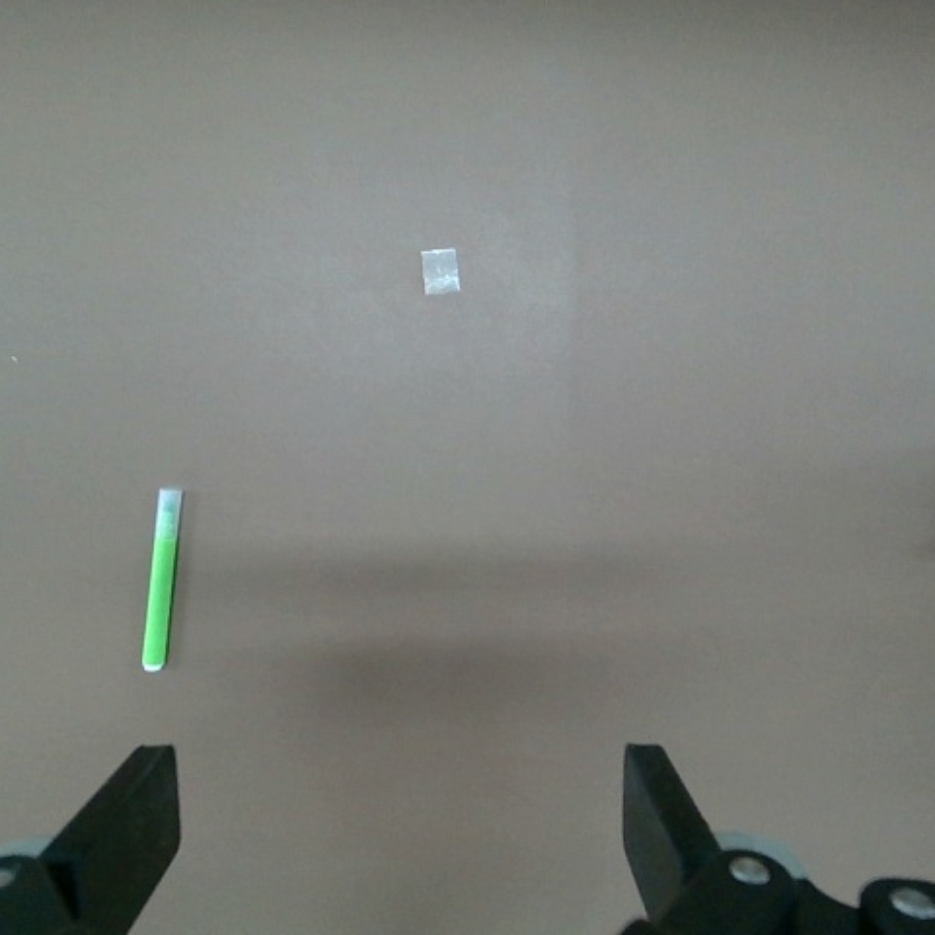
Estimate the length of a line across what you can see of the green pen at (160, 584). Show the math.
Actual span: about 13.4 cm
Edges: (152, 671), (171, 489)
Span in pixels = sqrt((171 - 152)^2 + (671 - 489)^2) = 183 px
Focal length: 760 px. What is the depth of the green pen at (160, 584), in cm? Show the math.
Depth = focal length * actual span / span in pixels = 760 * 13.4 / 183 = 55.7 cm
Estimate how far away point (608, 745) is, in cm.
55.8
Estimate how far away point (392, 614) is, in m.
0.546
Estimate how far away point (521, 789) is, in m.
0.562
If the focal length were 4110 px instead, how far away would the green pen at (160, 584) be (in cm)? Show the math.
Depth = focal length * actual span / span in pixels = 4110 * 13.4 / 183 = 301.0 cm
